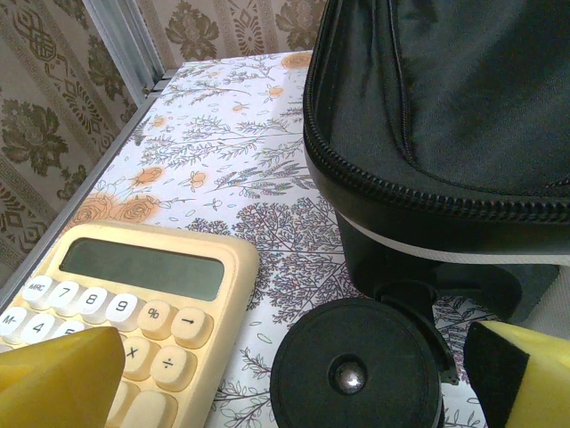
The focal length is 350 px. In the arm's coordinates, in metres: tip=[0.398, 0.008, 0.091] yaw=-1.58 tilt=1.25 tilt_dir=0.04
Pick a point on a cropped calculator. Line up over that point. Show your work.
Cropped calculator: at (126, 303)
Where the gripper would land: (308, 384)
Offset right in the picture ≈ -0.090 m
Offset up in the picture ≈ 0.047 m
Picture right, in the arm's axes = (cos(yaw), sin(yaw)) = (cos(-1.58), sin(-1.58)) = (-0.009, -1.000)
Picture up, in the arm's axes = (-sin(yaw), cos(yaw)) = (1.000, -0.009)
Move = offset right × picture right + offset up × picture up = -0.090 × (-0.009, -1.000) + 0.047 × (1.000, -0.009) = (0.048, 0.090) m
Goal = tip + move = (0.398, 0.008) + (0.048, 0.090) = (0.446, 0.098) m
Length of the move = √(0.048² + 0.090²) = 0.102 m
Lined up to begin with (within 0.02 m)? 0.102 ≥ 0.02, so no
